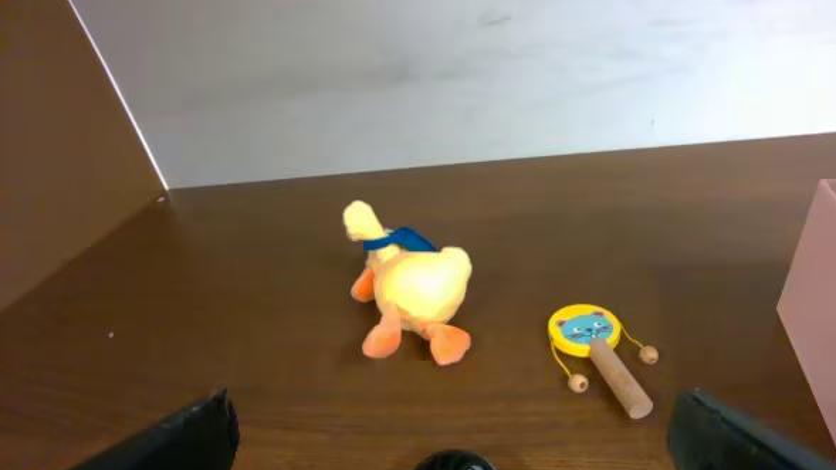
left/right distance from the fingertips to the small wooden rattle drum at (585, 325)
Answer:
9.2 centimetres right
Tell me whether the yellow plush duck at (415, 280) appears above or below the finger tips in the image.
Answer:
above
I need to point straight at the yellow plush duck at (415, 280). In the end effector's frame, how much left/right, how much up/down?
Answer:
3.0 centimetres left; 9.3 centimetres down
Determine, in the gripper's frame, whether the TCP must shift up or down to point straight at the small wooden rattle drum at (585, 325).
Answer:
down
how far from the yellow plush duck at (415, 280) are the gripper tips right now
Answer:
24.2 centimetres
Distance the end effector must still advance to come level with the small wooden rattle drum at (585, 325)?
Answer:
20.2 centimetres
